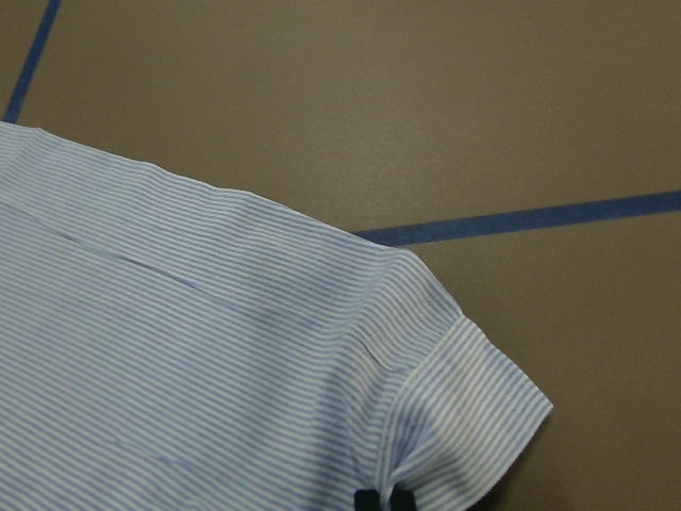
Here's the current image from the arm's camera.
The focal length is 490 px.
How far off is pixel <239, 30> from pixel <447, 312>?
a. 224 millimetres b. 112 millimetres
a.
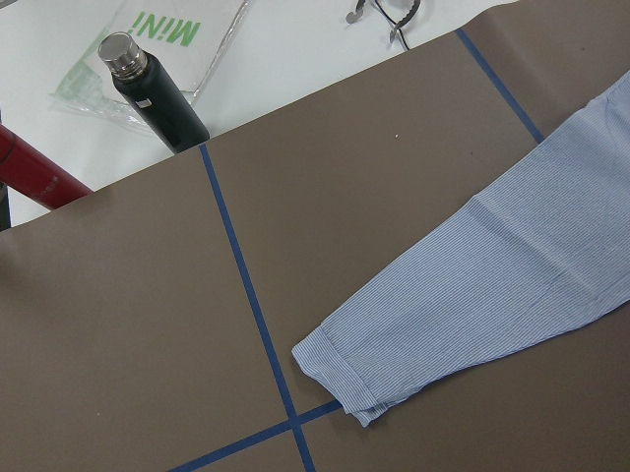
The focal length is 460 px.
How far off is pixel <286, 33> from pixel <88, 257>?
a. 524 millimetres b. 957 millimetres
a.
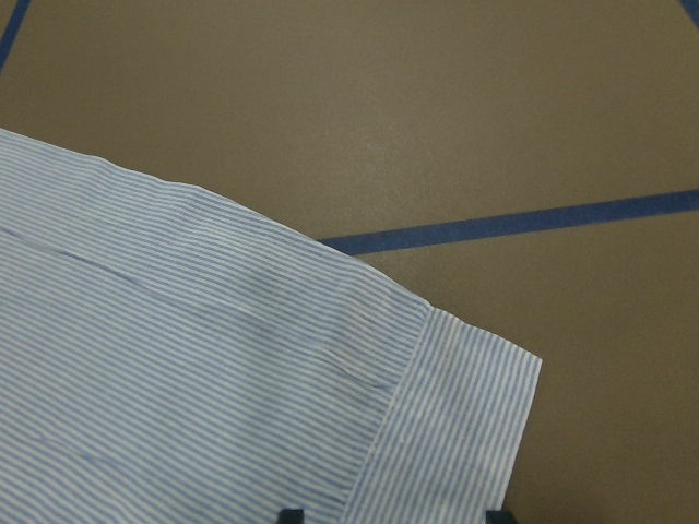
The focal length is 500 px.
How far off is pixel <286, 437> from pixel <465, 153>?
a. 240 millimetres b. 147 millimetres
b.
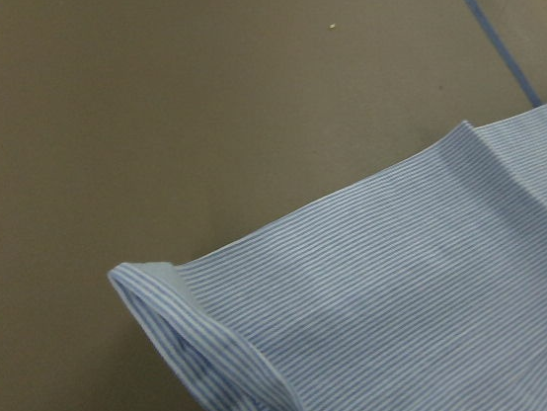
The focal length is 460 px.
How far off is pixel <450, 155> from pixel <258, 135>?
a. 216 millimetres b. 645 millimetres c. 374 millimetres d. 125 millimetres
d.
